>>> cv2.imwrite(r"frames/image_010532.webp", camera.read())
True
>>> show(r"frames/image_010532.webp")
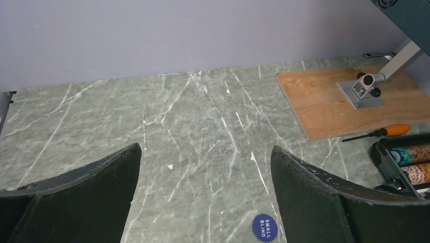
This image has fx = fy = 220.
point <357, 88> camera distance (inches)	24
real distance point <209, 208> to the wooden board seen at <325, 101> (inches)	16
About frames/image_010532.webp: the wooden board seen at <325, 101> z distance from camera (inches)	23
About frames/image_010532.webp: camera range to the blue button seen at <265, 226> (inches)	16
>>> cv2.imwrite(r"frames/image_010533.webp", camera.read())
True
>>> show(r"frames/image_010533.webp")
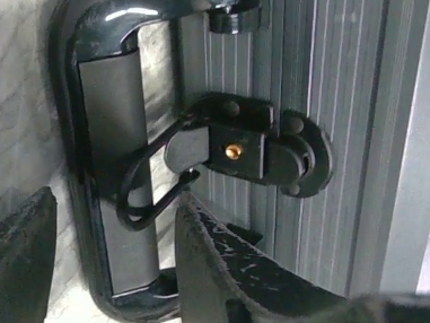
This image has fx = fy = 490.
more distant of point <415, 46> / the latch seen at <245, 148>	latch seen at <245, 148>
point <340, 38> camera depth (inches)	6
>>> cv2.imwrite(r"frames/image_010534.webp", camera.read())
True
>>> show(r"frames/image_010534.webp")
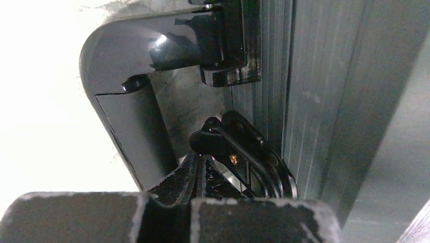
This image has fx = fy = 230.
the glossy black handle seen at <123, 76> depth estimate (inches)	3
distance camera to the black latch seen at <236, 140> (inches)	4
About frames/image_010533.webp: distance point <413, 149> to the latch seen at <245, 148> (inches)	2
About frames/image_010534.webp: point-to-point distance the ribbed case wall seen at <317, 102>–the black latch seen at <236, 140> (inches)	2
